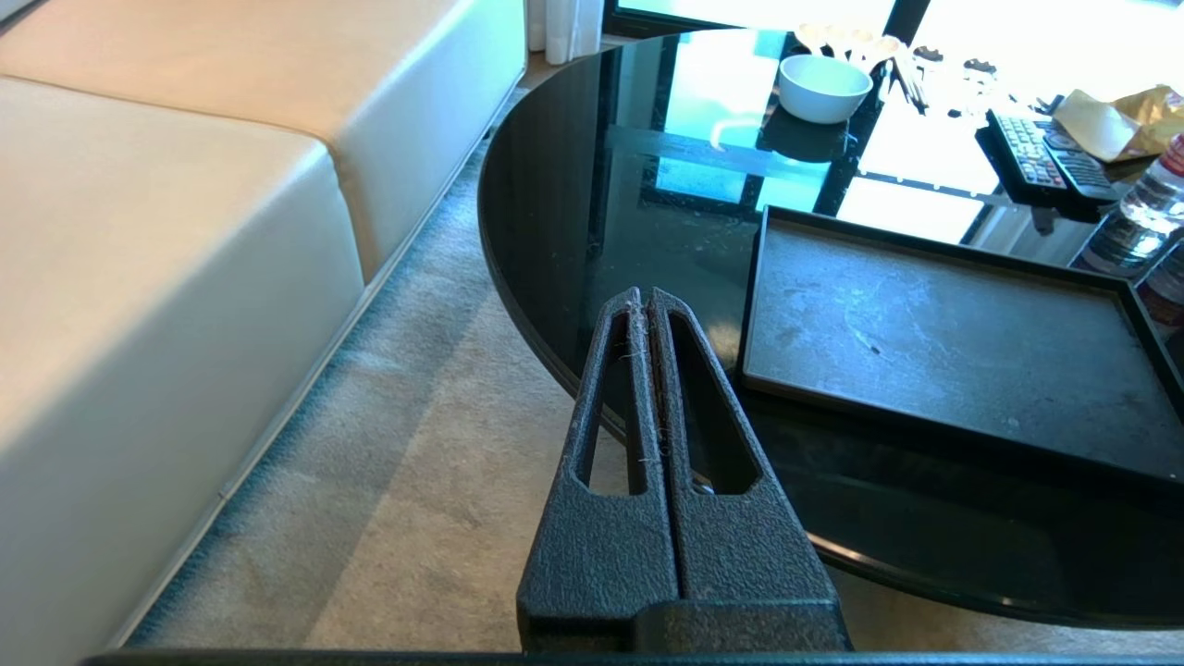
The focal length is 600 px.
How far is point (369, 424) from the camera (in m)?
0.962
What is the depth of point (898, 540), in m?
0.405
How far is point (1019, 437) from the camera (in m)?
0.463
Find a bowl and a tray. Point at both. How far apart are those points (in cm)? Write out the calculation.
Bowl: pixel (824, 84), depth ≈ 85.0 cm
Tray: pixel (922, 334), depth ≈ 53.5 cm
Offset across the image ≈ 36.1 cm
Depth offset = 85.0 − 53.5 = 31.5 cm
Straight-line distance = √(offset across the image² + depth offset²) = √(36.1² + 31.5²) = 47.9 cm
